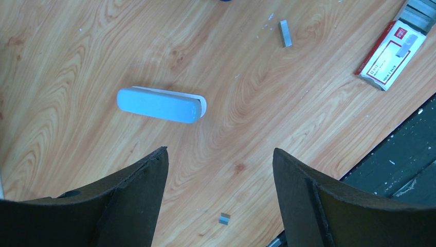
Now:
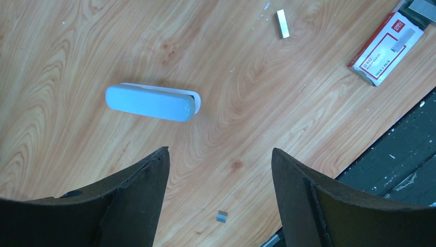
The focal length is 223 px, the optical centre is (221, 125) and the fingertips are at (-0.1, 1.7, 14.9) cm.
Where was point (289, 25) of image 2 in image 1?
[291, 34]
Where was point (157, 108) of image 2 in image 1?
[165, 110]
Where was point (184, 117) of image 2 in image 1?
[190, 119]
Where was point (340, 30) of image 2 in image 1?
[341, 39]
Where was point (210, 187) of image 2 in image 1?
[213, 189]
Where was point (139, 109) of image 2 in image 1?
[148, 111]
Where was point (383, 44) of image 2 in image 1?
[388, 51]
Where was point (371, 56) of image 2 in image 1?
[377, 63]
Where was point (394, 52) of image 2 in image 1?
[399, 57]
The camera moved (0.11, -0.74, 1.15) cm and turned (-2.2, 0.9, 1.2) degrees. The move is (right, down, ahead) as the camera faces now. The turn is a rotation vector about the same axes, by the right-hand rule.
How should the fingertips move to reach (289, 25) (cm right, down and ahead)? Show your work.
Same point in image 1: (291, 34)
Lens distortion: small
Without the rotation = (291, 34) rotated by (2.2, -0.9, -1.2) degrees = (286, 23)
Disparity in x = 286 - 289 = -3 px, too small to triangulate
Depth by eye ≈ 25.0 cm
Right of the camera = (x - centre x) · depth / focal length = (289 - 221) · 25.0 / 223 = 7.6 cm
Down from the camera = (y - centre y) · depth / focal length = (25 - 125) · 25.0 / 223 = -11.2 cm
Offset = (right, down, depth) - fingertips = (7.6, -11.2, 25.0) - (-0.1, 1.7, 14.9) = (7.7, -12.9, 10.1) cm
Between the fingers? no
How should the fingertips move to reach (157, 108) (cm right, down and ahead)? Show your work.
Same point in image 1: (165, 110)
Lens distortion: small
Without the rotation = (165, 110) rotated by (2.2, -0.9, -1.2) degrees = (161, 103)
Disparity in y = 103 - 108 = -5 px, too small to triangulate
Depth by eye ≈ 24.0 cm
Right of the camera = (x - centre x) · depth / focal length = (157 - 221) · 24.0 / 223 = -6.9 cm
Down from the camera = (y - centre y) · depth / focal length = (108 - 125) · 24.0 / 223 = -1.8 cm
Offset = (right, down, depth) - fingertips = (-6.9, -1.8, 24.0) - (-0.1, 1.7, 14.9) = (-6.8, -3.5, 9.1) cm
Between the fingers? no
